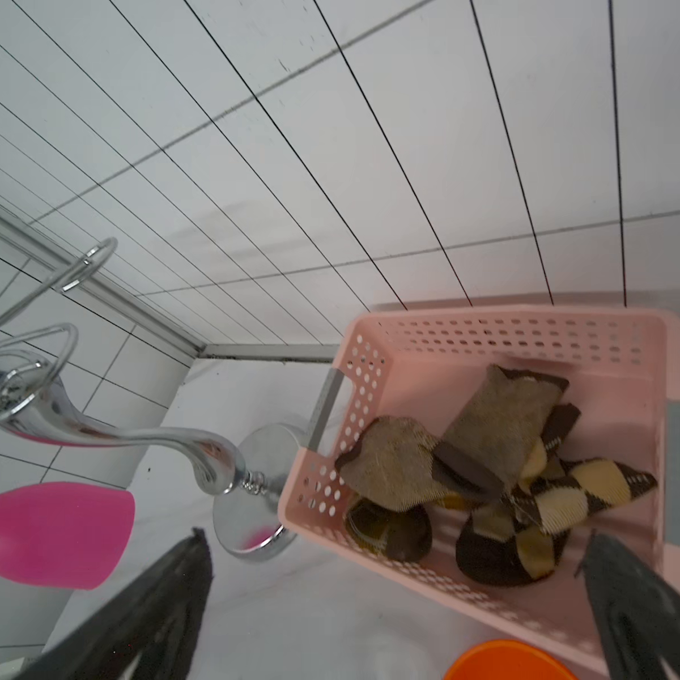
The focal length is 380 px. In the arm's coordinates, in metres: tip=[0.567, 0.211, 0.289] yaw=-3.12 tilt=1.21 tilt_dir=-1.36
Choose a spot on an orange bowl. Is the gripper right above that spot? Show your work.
Orange bowl: pixel (502, 659)
Where the gripper would land: (538, 630)
Gap right in the picture ≈ -0.029 m
Gap up in the picture ≈ -0.012 m
Picture right, in the arm's axes = (cos(yaw), sin(yaw)) = (cos(-3.12), sin(-3.12)) = (-1.000, -0.022)
Picture up, in the arm's axes = (-sin(yaw), cos(yaw)) = (0.022, -1.000)
Move = gap right * picture right + gap up * picture up = -0.029 * (-1.000, -0.022) + (-0.012) * (0.022, -1.000) = (0.029, 0.013) m
Goal = tip + move = (0.567, 0.211) + (0.029, 0.013) = (0.596, 0.224) m
Length of the move = sqrt(0.029^2 + 0.013^2) = 0.032 m
Lined up (within 0.02 m)? 0.032 >= 0.02, so no
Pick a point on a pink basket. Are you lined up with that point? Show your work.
Pink basket: pixel (415, 360)
Where the gripper would land: (538, 630)
Gap right in the picture ≈ -0.094 m
Gap up in the picture ≈ 0.251 m
Picture right, in the arm's axes = (cos(yaw), sin(yaw)) = (cos(-3.12), sin(-3.12)) = (-1.000, -0.022)
Picture up, in the arm's axes = (-sin(yaw), cos(yaw)) = (0.022, -1.000)
Move = gap right * picture right + gap up * picture up = -0.094 * (-1.000, -0.022) + 0.251 * (0.022, -1.000) = (0.100, -0.249) m
Goal = tip + move = (0.567, 0.211) + (0.100, -0.249) = (0.667, -0.038) m
Length of the move = sqrt(0.100^2 + (-0.249)^2) = 0.268 m
Lined up (within 0.02 m)? 0.268 >= 0.02, so no
